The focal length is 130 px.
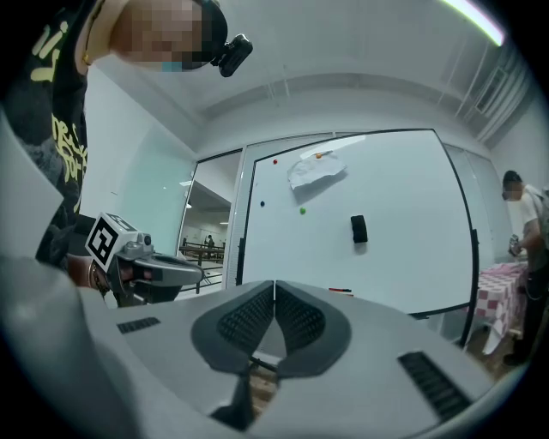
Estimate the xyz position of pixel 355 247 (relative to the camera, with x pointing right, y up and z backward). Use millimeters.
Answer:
(333, -120, -466)

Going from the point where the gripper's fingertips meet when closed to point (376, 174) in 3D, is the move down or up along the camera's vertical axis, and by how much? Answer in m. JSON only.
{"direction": "up", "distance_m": 0.256}

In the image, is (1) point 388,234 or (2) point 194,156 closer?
(1) point 388,234

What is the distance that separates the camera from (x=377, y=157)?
0.51 metres

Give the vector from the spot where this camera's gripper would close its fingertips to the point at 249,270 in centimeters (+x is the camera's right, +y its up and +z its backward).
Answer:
(-12.8, -23.9, -57.2)

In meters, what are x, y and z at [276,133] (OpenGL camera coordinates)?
(0.043, 1.174, -1.607)

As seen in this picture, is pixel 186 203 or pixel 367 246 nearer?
pixel 367 246

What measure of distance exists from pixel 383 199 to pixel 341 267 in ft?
1.12

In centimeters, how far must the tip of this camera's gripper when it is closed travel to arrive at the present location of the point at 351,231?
51.1

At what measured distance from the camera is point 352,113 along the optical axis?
4.721 feet

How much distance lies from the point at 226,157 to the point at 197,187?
68.8cm

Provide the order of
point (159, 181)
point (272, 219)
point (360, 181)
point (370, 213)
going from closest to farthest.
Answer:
point (370, 213) < point (360, 181) < point (272, 219) < point (159, 181)

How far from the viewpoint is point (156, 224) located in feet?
4.12

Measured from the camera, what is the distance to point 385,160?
481mm

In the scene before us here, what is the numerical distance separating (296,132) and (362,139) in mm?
1196

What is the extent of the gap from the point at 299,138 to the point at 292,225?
4.331 ft

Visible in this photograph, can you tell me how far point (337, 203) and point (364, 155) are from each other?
307 millimetres

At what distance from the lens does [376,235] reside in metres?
0.44

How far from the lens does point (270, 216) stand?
0.72 meters

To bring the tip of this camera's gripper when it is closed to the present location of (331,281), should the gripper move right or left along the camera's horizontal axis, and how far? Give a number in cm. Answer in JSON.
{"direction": "right", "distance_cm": 24.4}

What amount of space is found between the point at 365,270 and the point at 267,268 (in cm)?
44.8

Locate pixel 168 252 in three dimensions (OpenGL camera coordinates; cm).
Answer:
(-132.6, -44.0, -134.1)

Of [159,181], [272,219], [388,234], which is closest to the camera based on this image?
[388,234]

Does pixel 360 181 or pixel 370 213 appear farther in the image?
pixel 360 181

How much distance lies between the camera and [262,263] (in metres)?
0.65

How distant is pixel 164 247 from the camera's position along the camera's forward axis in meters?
1.31

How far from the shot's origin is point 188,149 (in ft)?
5.51
